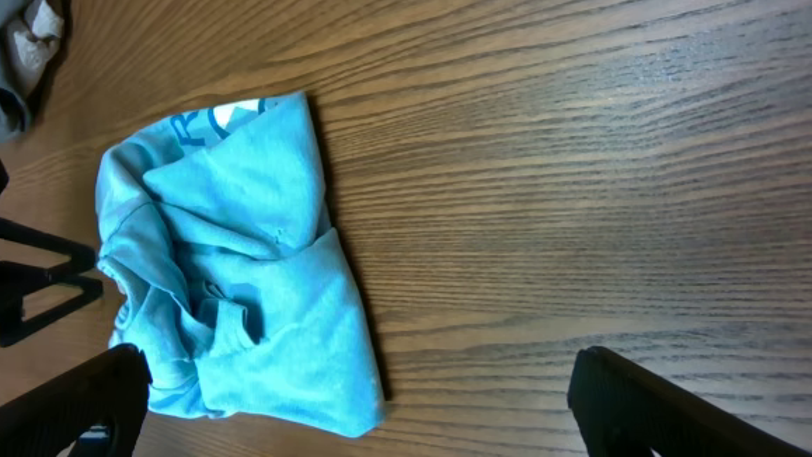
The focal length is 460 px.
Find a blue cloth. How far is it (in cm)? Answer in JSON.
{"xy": [240, 316], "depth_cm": 27.7}
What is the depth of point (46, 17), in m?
0.41
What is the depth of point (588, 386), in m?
0.09
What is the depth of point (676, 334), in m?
0.18
